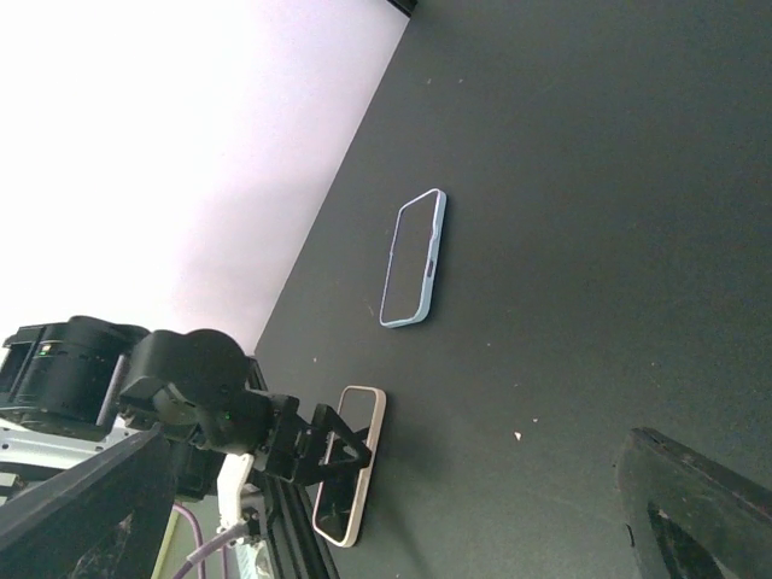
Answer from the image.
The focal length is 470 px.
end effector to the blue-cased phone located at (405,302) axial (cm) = 36
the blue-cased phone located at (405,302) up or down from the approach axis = down
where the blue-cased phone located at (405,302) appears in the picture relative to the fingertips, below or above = above
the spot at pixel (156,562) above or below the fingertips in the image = below
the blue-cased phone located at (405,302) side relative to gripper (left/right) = right
